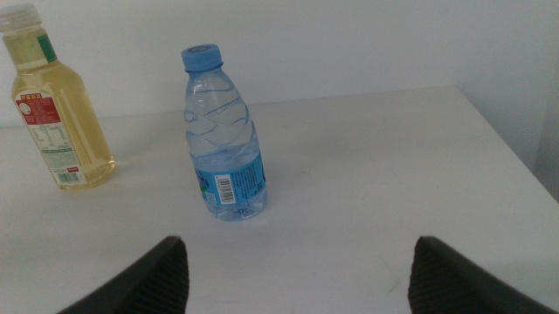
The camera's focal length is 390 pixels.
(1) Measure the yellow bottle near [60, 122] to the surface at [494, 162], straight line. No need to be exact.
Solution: 47 cm.
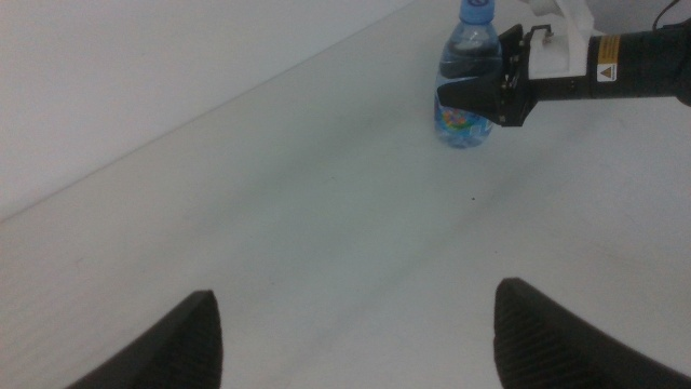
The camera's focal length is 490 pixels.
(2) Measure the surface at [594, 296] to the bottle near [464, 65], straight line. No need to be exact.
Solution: 24 cm.
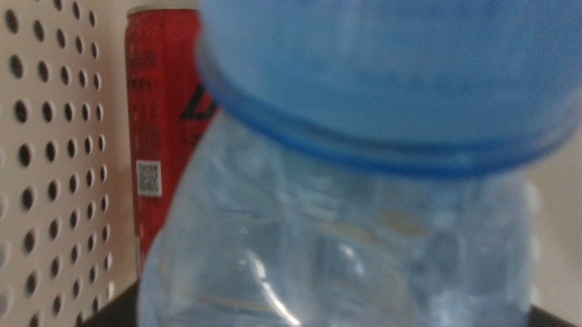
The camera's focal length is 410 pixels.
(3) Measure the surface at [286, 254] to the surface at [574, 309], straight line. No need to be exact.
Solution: 26 cm.
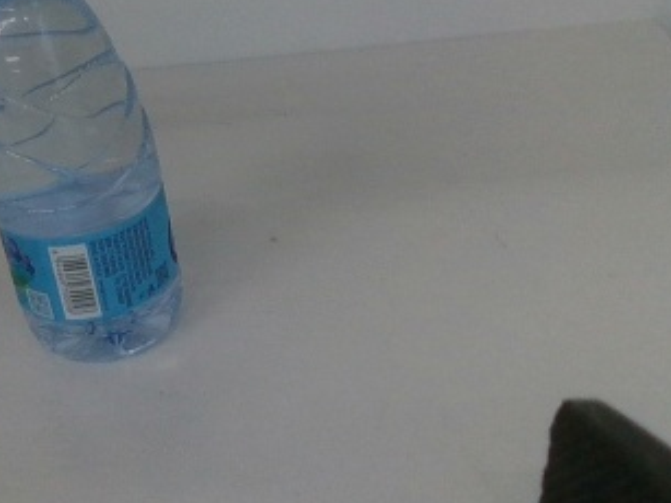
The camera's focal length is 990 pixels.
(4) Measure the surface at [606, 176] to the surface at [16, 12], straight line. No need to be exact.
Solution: 30 cm.
